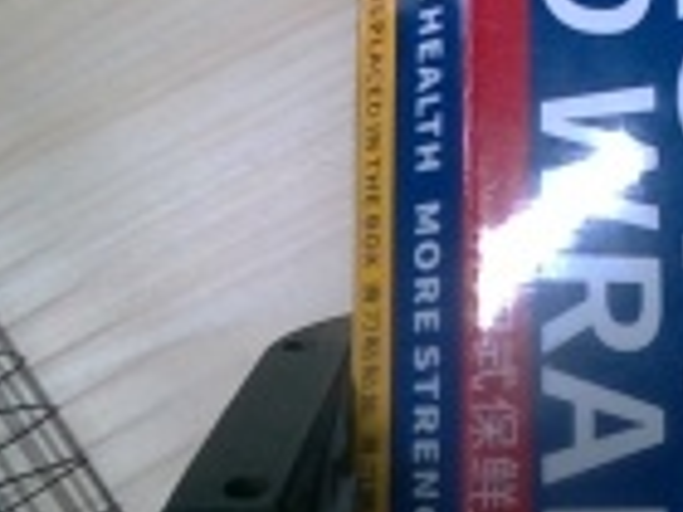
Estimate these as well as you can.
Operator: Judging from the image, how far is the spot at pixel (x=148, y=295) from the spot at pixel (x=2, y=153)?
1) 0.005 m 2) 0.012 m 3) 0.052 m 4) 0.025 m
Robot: 3
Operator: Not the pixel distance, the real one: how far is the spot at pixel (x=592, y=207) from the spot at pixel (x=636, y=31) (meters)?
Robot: 0.016 m
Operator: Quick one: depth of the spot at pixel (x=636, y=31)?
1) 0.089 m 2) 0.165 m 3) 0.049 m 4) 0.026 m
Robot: 1
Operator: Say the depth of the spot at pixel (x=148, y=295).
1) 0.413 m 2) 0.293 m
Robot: 2
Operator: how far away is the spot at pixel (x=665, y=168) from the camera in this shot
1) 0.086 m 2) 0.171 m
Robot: 1
